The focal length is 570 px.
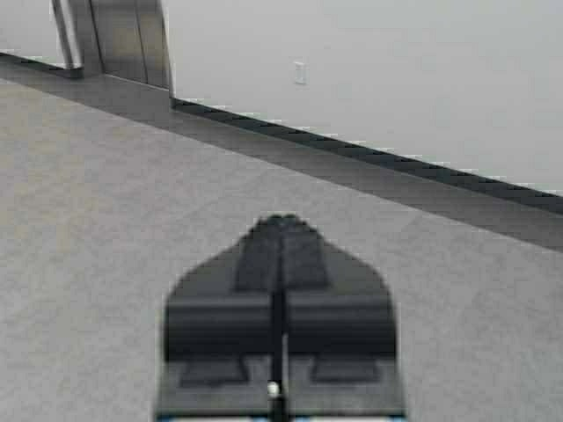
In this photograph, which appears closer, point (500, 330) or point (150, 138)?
point (500, 330)

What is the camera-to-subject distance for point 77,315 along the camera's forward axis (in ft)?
6.21

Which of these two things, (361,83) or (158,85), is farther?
(158,85)

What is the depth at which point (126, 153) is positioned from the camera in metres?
3.07

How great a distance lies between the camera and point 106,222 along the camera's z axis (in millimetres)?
2418

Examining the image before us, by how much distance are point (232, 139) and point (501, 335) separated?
1.94 metres

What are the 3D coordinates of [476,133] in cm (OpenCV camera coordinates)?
(74.8, -28.3, 247.5)

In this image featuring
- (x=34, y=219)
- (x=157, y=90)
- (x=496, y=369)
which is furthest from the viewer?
(x=157, y=90)

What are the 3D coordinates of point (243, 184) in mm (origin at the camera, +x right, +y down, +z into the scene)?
(-298, -64, 2707)

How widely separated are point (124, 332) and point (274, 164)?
4.272 ft

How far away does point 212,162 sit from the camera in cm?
293.9

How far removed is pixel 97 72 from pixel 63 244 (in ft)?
8.15

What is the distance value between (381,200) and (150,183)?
43.88 inches

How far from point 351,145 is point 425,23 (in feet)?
2.43

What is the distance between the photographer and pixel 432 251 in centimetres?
216.1

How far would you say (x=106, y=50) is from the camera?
14.070 feet

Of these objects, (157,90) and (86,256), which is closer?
(86,256)

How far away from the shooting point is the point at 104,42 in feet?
13.96

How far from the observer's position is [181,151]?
10.051 ft

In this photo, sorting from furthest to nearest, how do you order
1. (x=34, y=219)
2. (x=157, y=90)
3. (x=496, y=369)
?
1. (x=157, y=90)
2. (x=34, y=219)
3. (x=496, y=369)

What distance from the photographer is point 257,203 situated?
253.0 centimetres

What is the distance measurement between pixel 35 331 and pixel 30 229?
70.8 centimetres

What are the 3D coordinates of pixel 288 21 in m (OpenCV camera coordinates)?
(-0.088, -0.888, 2.842)
